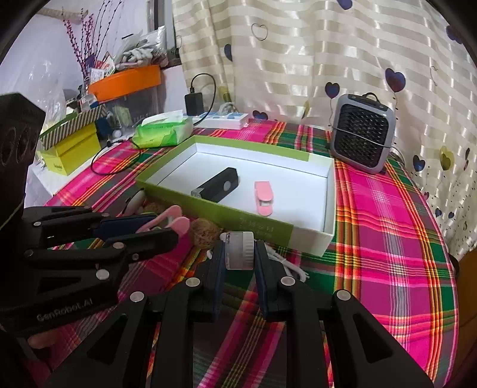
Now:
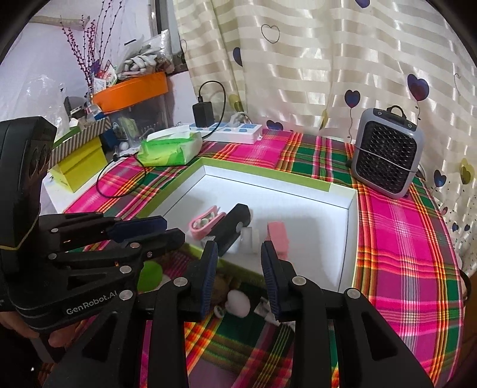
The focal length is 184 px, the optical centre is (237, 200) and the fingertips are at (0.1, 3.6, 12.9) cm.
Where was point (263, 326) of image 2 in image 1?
[252, 276]
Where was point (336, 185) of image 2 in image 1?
[315, 155]
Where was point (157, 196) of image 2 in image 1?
[151, 168]
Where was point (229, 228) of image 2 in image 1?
[220, 185]
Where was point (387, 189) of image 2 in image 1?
[363, 164]
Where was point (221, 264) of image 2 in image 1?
[213, 210]
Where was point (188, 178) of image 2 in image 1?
[181, 153]
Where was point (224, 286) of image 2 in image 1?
[217, 229]
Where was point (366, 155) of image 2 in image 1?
[342, 134]
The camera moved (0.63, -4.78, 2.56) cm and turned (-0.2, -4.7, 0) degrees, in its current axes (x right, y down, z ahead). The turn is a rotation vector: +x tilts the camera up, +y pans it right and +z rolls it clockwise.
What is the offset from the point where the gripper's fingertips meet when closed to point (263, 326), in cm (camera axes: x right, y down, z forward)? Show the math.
Match in image 1: (252, 276)
Lens distortion: too large to triangulate
Estimated depth ≈ 13.2 cm
Right of the camera ≈ 2.3 cm
Down from the camera ≈ 11.0 cm
From the fingertips = (right, down, depth) − fingertips = (2.3, 11.0, 13.2) − (0.1, 3.6, 12.9) = (2.2, 7.4, 0.3) cm
Between the fingers? no
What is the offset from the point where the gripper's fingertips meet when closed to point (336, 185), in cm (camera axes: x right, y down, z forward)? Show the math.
Match in image 1: (315, 155)
Lens distortion: too large to triangulate
Estimated depth ≈ 21.1 cm
Right of the camera ≈ 12.7 cm
Down from the camera ≈ -1.9 cm
From the fingertips = (right, down, depth) − fingertips = (12.7, -1.9, 21.1) − (0.1, 3.6, 12.9) = (12.6, -5.5, 8.2) cm
Between the fingers? no
